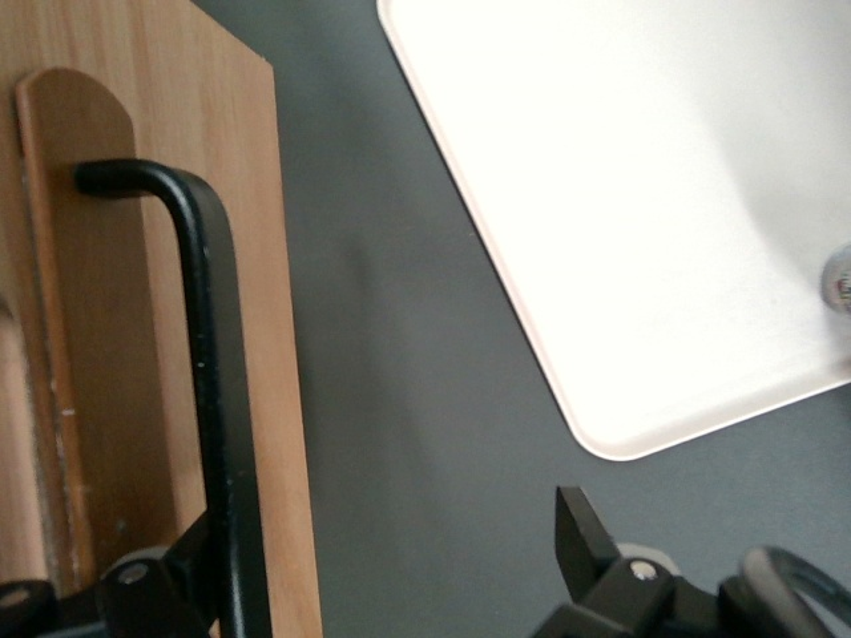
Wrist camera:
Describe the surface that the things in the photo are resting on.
a plain, dark grey surface
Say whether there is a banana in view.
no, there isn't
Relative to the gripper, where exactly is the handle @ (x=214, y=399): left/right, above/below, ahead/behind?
About 38 millimetres to the left, 41 millimetres up and 38 millimetres back.
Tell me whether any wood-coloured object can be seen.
Yes, there is a light wood-coloured object on the left.
